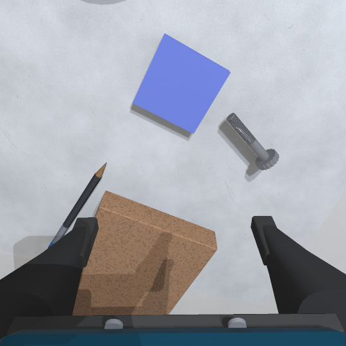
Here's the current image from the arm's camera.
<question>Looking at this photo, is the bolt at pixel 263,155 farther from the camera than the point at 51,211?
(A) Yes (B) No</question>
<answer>(B) No</answer>
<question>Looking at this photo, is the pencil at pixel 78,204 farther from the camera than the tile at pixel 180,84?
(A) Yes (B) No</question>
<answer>(A) Yes</answer>
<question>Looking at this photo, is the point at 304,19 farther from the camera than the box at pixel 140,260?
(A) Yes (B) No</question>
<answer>(B) No</answer>
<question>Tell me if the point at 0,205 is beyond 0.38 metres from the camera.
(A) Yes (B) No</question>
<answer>(B) No</answer>
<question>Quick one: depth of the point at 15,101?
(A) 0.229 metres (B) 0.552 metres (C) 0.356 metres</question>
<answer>(A) 0.229 metres</answer>
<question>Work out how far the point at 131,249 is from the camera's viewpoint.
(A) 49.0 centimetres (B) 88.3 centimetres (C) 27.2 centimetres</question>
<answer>(C) 27.2 centimetres</answer>
